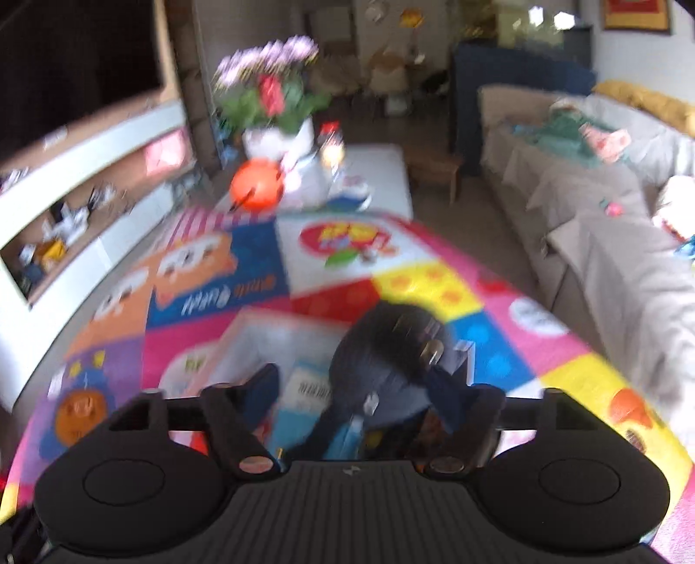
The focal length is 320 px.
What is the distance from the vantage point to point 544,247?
0.787 meters

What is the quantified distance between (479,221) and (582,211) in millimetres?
775

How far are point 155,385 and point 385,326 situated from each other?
0.273 m

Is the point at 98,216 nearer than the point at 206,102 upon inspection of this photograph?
Yes

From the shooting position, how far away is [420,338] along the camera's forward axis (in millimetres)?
154

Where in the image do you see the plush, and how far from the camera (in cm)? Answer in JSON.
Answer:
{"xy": [386, 359], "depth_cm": 15.2}

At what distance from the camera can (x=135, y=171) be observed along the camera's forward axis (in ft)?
6.053

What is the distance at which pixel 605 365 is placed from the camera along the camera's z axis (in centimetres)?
25.6

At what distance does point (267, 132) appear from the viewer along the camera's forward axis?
0.995 meters

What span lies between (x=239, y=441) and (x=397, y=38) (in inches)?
219.31

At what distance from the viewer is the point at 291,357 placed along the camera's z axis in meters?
0.252

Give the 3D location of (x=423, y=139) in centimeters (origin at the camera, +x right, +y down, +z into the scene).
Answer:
(62.8, -137.2, 263.7)

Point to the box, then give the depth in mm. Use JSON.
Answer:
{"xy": [261, 342], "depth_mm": 262}

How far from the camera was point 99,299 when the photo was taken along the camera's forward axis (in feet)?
4.275

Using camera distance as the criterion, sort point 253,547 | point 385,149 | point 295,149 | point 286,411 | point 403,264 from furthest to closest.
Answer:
point 385,149, point 295,149, point 403,264, point 286,411, point 253,547

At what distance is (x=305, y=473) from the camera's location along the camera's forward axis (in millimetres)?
53

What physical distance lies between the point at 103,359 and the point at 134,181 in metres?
2.207

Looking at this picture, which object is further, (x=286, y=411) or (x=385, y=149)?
(x=385, y=149)

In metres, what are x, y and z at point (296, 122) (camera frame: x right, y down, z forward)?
(-0.192, -0.565, 0.962)
